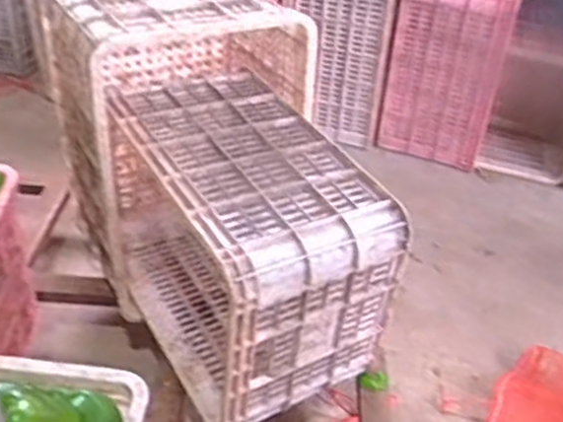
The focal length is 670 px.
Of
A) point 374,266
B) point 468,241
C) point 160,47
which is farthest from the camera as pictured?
point 468,241

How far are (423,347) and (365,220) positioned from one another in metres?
0.401

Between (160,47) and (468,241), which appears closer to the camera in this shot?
(160,47)

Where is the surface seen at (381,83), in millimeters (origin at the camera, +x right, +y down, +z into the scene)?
(207, -266, 1378)

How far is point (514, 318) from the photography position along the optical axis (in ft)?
3.860

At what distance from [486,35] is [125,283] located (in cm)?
76.6

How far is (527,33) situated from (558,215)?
357 millimetres

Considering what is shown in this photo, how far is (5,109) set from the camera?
1.738 meters

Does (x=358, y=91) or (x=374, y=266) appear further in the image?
(x=358, y=91)

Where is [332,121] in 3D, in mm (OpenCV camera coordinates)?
(113, -196, 1463)

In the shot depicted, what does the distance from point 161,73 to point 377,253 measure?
1.730 ft

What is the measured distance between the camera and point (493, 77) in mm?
1234

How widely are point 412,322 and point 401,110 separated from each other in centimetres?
45.3

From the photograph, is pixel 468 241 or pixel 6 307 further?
pixel 468 241

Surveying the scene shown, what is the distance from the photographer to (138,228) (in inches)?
46.95

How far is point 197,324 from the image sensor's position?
1077mm

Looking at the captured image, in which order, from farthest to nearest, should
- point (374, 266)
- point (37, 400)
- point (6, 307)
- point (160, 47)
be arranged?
point (160, 47) > point (6, 307) > point (374, 266) > point (37, 400)

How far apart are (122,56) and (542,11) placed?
750mm

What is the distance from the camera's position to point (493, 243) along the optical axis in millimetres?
1277

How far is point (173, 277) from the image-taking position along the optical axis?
3.743ft

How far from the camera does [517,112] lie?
4.415 ft

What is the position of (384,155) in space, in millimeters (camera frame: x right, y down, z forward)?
(225, -122, 1451)

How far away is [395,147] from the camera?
1.425 m
